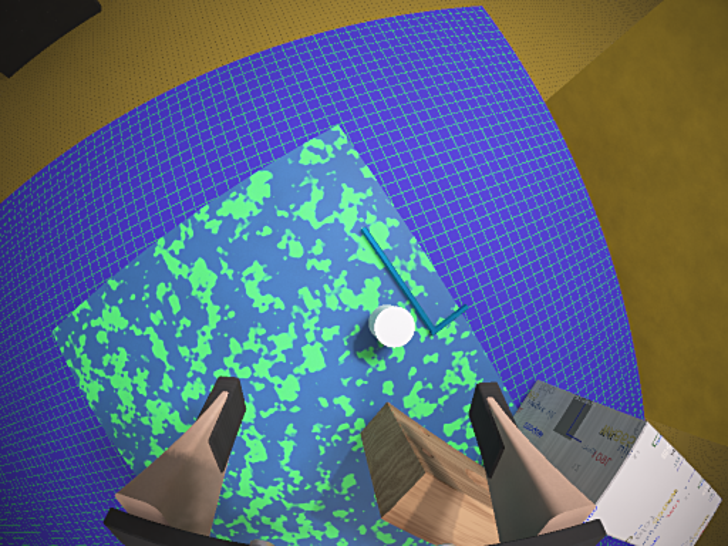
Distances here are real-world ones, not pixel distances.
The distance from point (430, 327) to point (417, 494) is 10.5 cm.
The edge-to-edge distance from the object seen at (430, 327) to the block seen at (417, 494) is 4.8 cm.
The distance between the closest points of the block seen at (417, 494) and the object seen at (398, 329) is 3.8 cm.
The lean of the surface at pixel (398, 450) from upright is 0°.
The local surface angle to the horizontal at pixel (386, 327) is 0°.
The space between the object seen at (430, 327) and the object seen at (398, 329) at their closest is 0.8 cm.
